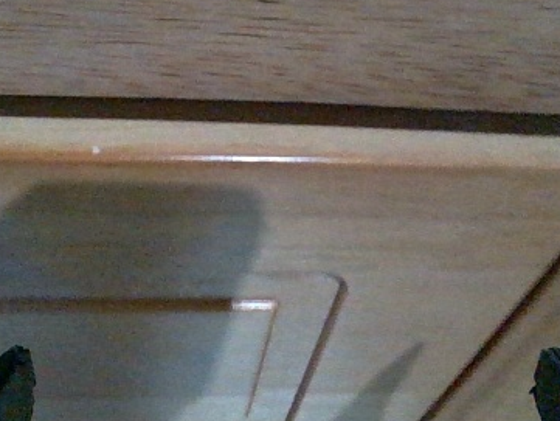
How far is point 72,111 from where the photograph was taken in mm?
98

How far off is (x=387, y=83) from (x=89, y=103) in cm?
4.7

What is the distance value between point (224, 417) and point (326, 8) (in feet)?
0.44

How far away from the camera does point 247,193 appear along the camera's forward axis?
10.7cm

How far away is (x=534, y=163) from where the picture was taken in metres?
0.11

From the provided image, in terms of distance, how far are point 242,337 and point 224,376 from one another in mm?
22

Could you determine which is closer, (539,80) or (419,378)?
(539,80)

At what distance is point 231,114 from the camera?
0.10 meters

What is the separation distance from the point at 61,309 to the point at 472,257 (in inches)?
3.44

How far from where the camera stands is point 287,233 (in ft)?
0.38

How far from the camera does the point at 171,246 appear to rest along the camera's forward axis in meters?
0.12

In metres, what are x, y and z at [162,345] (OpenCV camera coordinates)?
(-0.029, 0.033, 0.148)

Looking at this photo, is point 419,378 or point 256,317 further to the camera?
point 419,378

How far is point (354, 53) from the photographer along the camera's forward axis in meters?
0.09

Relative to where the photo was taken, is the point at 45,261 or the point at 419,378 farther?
the point at 419,378

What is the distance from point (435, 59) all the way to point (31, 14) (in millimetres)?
59

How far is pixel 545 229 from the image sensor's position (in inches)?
4.84

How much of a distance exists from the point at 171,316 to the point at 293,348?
0.04m

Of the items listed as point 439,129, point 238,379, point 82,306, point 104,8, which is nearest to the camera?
point 104,8

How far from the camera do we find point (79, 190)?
0.10 meters

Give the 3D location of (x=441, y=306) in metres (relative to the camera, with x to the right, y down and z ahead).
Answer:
(0.037, 0.022, 0.144)

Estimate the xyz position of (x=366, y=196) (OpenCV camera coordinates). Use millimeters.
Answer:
(15, -2, 111)

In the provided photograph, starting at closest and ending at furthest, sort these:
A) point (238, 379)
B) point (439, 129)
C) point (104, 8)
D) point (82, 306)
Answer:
1. point (104, 8)
2. point (439, 129)
3. point (82, 306)
4. point (238, 379)
